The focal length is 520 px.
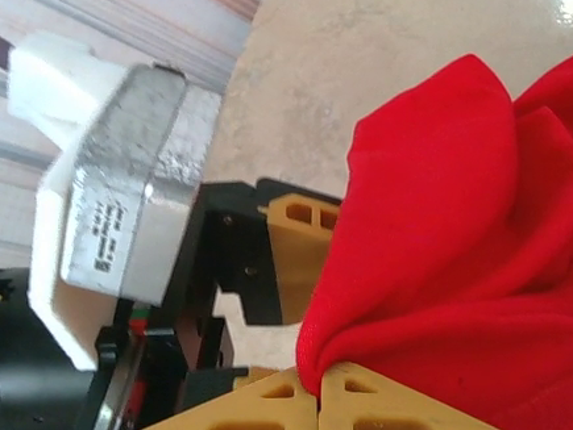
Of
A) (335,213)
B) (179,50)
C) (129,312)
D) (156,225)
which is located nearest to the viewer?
(156,225)

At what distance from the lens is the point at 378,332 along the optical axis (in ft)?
0.343

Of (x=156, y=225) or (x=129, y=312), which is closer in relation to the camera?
(x=156, y=225)

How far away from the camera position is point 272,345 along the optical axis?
47.7 cm

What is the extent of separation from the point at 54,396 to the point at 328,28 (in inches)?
18.38

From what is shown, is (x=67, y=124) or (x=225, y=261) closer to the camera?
(x=67, y=124)

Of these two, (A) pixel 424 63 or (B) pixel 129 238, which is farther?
(A) pixel 424 63

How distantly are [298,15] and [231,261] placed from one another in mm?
465

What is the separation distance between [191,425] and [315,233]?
0.383 feet

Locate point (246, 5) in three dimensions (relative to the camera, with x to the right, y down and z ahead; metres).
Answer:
(-0.055, -0.295, 0.725)

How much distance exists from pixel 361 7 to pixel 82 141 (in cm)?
45.2

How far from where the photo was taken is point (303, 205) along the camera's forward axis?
0.626 ft

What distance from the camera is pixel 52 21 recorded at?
609mm

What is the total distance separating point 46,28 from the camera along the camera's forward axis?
1.996ft

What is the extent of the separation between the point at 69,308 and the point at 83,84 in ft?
0.177

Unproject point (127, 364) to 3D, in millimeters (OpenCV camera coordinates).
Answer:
(-43, 41, 144)

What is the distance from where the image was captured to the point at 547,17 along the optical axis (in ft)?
1.115

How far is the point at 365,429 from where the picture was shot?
7.2 cm

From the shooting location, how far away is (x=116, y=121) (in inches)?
4.30

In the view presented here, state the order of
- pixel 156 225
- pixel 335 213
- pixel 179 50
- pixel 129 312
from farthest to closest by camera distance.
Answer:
pixel 179 50, pixel 335 213, pixel 129 312, pixel 156 225

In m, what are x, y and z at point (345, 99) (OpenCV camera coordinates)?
(0.056, -0.109, 0.484)

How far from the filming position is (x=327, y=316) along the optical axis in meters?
0.098

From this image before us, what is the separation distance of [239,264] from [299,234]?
2.8cm
